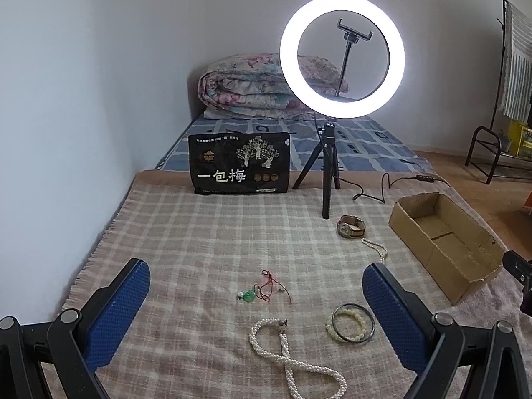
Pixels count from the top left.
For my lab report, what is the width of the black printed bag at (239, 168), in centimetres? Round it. ~15 cm.
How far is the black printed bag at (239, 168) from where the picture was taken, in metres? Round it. ~0.60 m.
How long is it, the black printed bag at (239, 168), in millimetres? ~239 mm.
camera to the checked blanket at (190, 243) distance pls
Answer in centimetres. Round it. ~47 cm.
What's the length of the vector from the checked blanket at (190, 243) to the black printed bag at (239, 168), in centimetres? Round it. ~22 cm.
